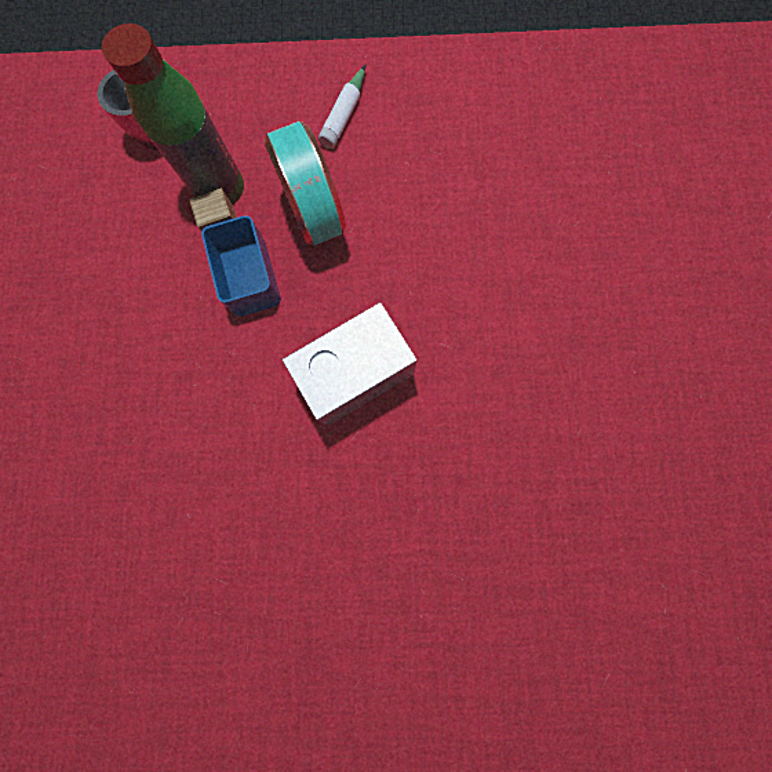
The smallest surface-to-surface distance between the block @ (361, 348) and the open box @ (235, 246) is 6 cm.
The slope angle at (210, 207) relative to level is 0°.
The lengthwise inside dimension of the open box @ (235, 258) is 6 cm.
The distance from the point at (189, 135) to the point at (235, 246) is 9 cm.
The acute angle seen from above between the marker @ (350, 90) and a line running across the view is 67°.
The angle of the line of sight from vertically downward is 10°.
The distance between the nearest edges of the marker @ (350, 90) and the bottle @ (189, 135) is 8 cm.
